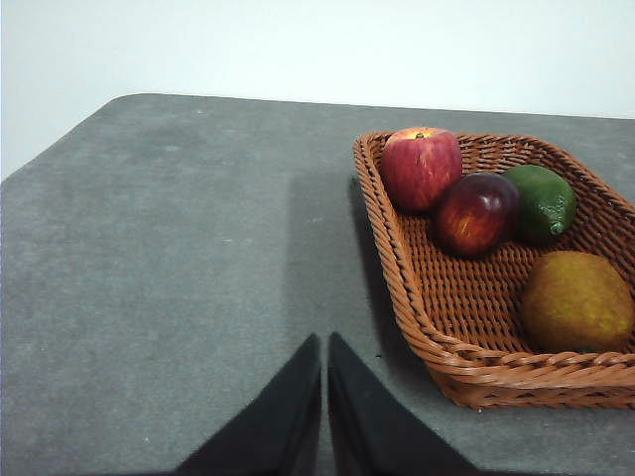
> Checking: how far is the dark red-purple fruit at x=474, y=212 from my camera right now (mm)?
321
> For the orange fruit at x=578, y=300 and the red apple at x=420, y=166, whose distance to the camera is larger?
red apple
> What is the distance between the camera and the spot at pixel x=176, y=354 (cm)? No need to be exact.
27
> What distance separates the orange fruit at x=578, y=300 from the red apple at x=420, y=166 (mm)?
161
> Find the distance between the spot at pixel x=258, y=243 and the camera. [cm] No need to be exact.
37
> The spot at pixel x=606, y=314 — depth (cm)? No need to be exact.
24
